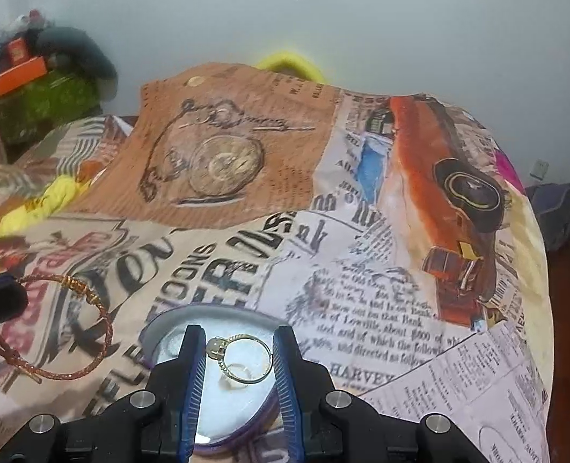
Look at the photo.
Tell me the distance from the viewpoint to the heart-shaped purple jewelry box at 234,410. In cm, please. About 17 centimetres
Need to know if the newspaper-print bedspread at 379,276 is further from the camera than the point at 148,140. Nope
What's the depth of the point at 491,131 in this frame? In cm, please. About 120 centimetres
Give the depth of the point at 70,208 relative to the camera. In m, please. About 0.48 metres
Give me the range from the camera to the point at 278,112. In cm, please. About 56 centimetres
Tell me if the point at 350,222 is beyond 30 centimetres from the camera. Yep
